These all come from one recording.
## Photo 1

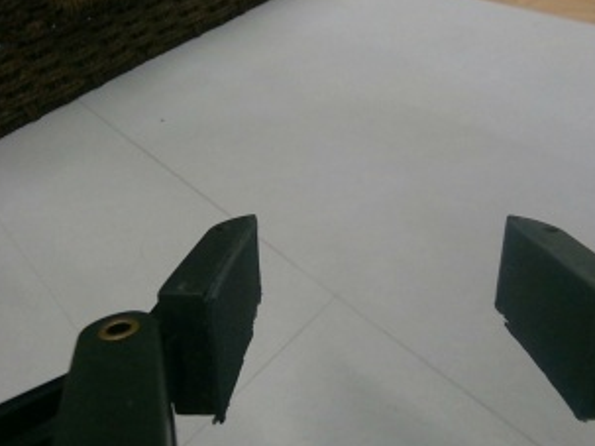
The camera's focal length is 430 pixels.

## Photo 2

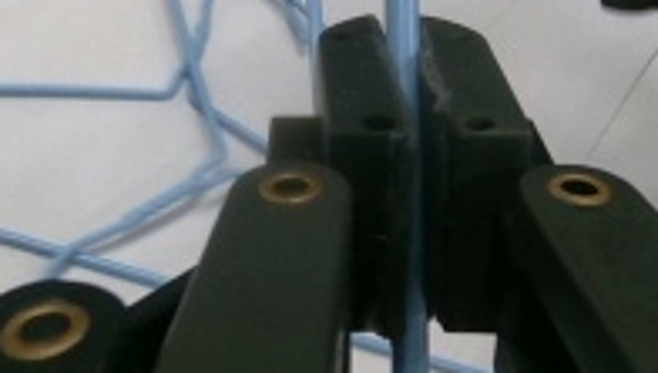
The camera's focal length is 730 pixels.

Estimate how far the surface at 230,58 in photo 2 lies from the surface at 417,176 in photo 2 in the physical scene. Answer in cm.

Roughly 29cm.

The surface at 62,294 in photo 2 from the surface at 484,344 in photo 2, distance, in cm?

Roughly 27cm.

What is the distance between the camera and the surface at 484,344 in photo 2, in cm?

Roughly 31cm.

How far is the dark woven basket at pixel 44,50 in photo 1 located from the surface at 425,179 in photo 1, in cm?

Roughly 29cm.

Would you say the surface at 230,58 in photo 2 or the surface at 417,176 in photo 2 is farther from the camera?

The surface at 230,58 in photo 2.

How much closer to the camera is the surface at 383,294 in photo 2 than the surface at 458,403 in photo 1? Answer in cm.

6cm.

